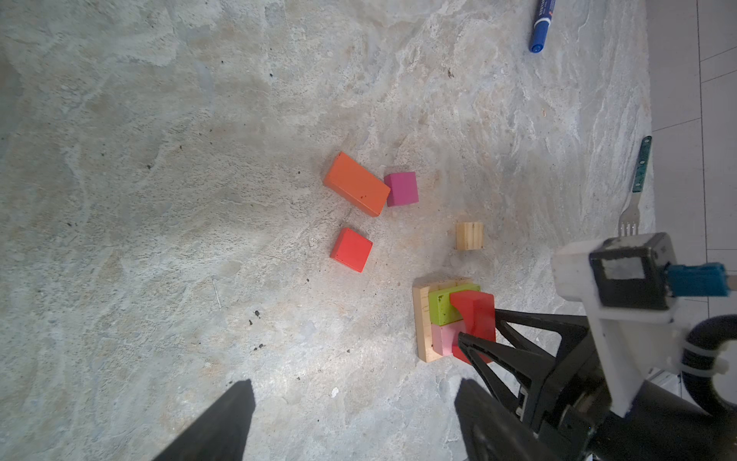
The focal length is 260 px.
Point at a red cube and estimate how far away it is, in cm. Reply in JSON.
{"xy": [350, 249], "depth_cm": 23.8}
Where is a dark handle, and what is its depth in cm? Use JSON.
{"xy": [642, 168], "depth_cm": 47.5}
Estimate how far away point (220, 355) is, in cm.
20.9
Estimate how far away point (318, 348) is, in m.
0.241
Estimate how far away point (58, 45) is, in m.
0.170
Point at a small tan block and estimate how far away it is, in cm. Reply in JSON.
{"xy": [469, 235], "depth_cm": 29.8}
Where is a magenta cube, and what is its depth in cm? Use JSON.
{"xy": [402, 188], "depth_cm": 26.0}
